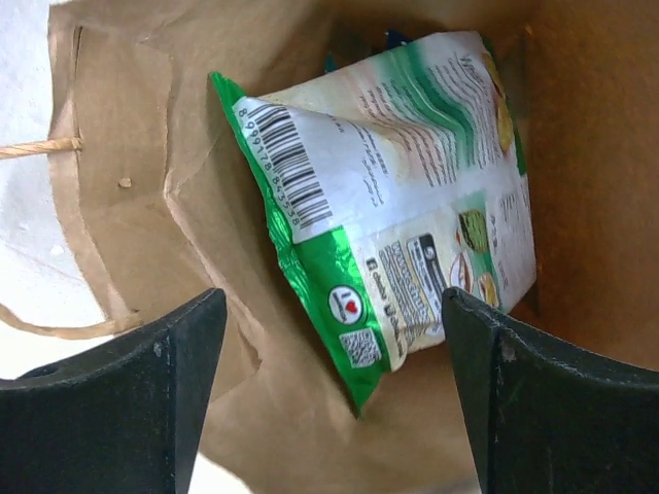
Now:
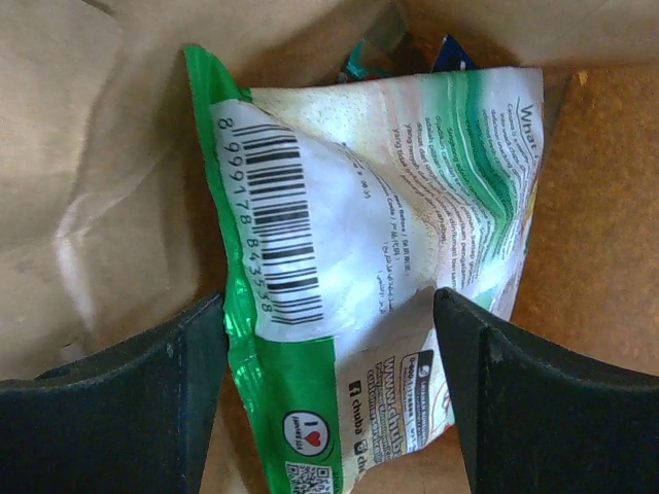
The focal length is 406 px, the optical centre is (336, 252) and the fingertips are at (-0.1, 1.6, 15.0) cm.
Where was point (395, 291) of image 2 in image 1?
[381, 189]
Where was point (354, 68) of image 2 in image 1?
[329, 69]
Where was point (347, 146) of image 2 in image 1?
[329, 115]
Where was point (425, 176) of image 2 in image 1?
[392, 120]
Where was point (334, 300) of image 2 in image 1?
[336, 200]
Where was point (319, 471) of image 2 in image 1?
[364, 335]
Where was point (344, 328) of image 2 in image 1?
[349, 219]
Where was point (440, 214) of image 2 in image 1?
[402, 134]
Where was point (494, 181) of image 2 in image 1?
[450, 111]
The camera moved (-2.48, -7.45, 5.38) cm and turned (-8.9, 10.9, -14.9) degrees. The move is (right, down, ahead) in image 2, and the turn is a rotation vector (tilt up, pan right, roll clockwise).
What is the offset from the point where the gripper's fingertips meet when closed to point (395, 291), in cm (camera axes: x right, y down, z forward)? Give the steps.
Match in image 1: (381, 189)
Lens distortion: small
With the camera's turn undone = (381, 189) rotated by (8.9, -10.9, 14.9) degrees = (328, 128)
Shift in y = 128 - 291 = -163 px
Pixels from centre = 128 - 252 = -124 px
Depth = (focal length * move down - pixels from centre * move ahead) / shift = (406 * (-7.45) - (-124) * 5.38) / (-163) = (-3024.7 - (-667.12)) / (-163) = -2357.58 / (-163) = 14.5 cm
Right of the camera = (x - centre x) * depth / focal length = (395 - 336) * 14.5 / 406 = 2.1 cm
Down from the camera = (y - centre y) * depth / focal length = (291 - 252) * 14.5 / 406 = 1.4 cm
Offset = (right, down, depth) - fingertips = (2.1, 1.4, 14.5) - (-0.1, 1.6, 15.0) = (2.2, -0.2, -0.5) cm
Would the fingertips close on that exact spot? maybe
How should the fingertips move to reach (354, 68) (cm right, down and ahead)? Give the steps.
Match in image 1: (329, 69)
Lens distortion: small
With the camera's turn undone = (329, 69) rotated by (8.9, -10.9, 14.9) degrees = (309, -21)
Shift in y = -21 - 68 = -89 px
Pixels from centre = -21 - 252 = -273 px
Depth = (focal length * move down - pixels from centre * move ahead) / shift = (406 * (-7.45) - (-273) * 5.38) / (-89) = (-3024.7 - (-1468.74)) / (-89) = -1555.96 / (-89) = 17.5 cm
Right of the camera = (x - centre x) * depth / focal length = (354 - 336) * 17.5 / 406 = 0.8 cm
Down from the camera = (y - centre y) * depth / focal length = (68 - 252) * 17.5 / 406 = -7.9 cm
Offset = (right, down, depth) - fingertips = (0.8, -7.9, 17.5) - (-0.1, 1.6, 15.0) = (0.9, -9.5, 2.5) cm
Would the fingertips close on that exact spot? no
